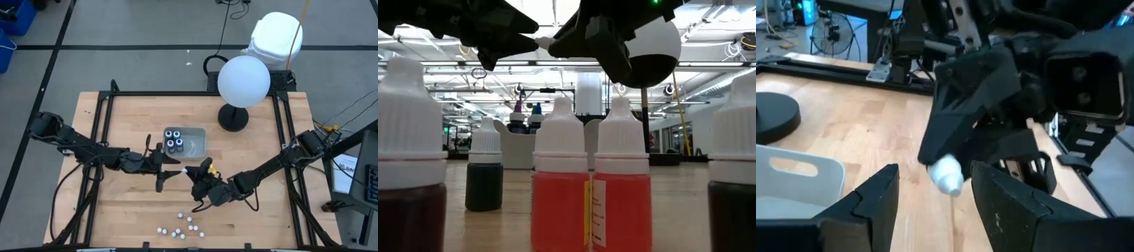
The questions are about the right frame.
Q1. What's the white cap located at (944, 174)'s width, in millimetres?
A1. About 18 mm

Q2. Please tell me the depth of the white cap located at (944, 174) as seen from the camera. (Unit: millimetres)
A2. About 124 mm

